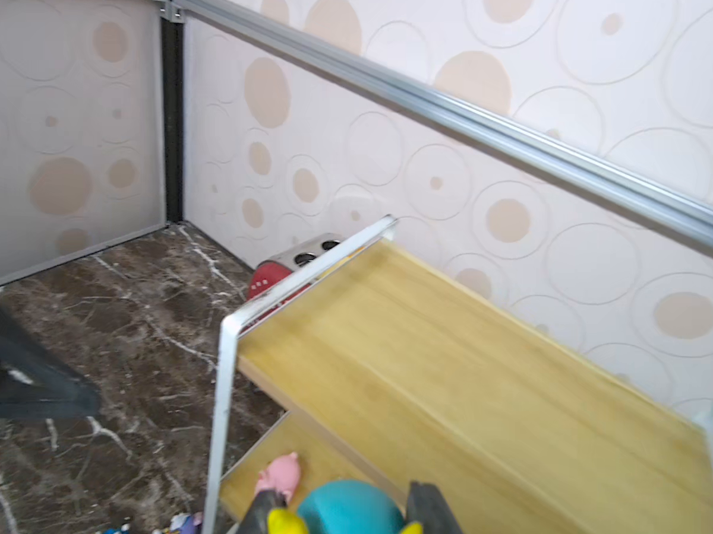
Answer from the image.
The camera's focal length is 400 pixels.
what depth is the surface at (641, 157) at
A rough figure will do.

The camera is 446 millimeters from the surface at (641, 157).

what depth is the surface at (344, 218) at
A rough figure will do.

The camera is 699 millimeters from the surface at (344, 218).

what depth is the surface at (479, 195) at
A rough figure will do.

The camera is 560 millimeters from the surface at (479, 195).

what depth is the surface at (149, 501) at
A rough figure will do.

The camera is 457 millimeters from the surface at (149, 501).

what depth is the surface at (432, 241) at
A rough figure will do.

The camera is 623 millimeters from the surface at (432, 241).

what depth is the surface at (327, 134) at
A rough figure will do.

The camera is 659 millimeters from the surface at (327, 134).

What's the camera's distance to the surface at (581, 247)? A rough figure will do.

Its depth is about 511 millimeters.

